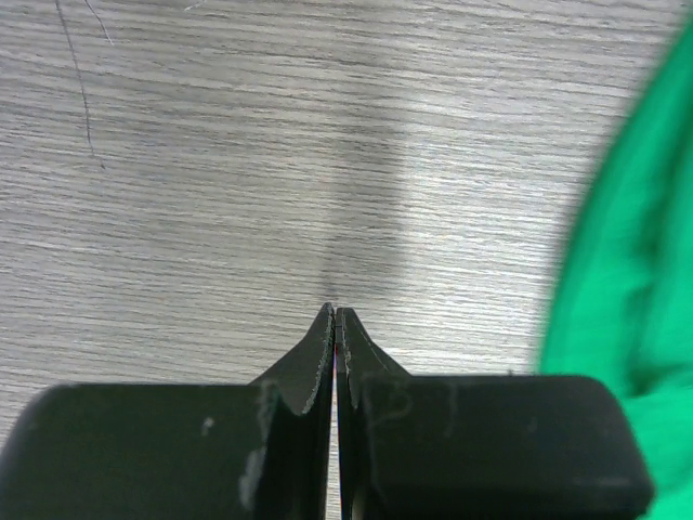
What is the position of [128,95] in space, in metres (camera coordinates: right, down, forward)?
(-0.070, -0.054, 0.135)

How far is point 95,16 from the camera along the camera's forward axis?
127 mm

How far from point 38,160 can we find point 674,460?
28.0cm

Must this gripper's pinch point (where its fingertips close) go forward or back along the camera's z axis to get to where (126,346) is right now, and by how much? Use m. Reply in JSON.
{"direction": "forward", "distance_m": 0.021}

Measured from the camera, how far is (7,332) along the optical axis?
0.169 metres

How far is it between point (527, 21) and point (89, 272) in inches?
6.79

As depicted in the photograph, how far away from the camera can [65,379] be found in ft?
0.579

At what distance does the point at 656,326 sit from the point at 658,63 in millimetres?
94

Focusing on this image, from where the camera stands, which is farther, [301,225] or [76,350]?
[76,350]

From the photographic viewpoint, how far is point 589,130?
0.451ft

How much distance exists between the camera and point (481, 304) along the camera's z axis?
0.529 feet

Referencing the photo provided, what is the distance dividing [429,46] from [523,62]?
0.030m

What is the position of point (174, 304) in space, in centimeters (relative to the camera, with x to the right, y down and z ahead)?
(-6.6, 1.6, 16.3)

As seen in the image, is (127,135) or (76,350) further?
(76,350)

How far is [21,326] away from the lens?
167 mm

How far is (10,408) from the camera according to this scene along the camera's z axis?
183mm

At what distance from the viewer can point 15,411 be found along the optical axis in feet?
0.601

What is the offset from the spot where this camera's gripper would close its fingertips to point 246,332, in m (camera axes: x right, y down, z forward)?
(-0.036, 0.009, 0.018)

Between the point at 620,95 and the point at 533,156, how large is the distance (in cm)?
3.1

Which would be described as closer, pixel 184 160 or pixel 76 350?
pixel 184 160

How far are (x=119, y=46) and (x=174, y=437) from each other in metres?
0.140

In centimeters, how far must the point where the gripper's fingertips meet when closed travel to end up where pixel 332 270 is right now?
1.7

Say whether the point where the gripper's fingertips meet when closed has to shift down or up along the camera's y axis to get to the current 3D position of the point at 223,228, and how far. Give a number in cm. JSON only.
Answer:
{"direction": "up", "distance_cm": 3.0}

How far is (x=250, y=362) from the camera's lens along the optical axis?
172 millimetres

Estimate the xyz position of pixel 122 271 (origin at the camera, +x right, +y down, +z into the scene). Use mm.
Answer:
(-84, 3, 158)
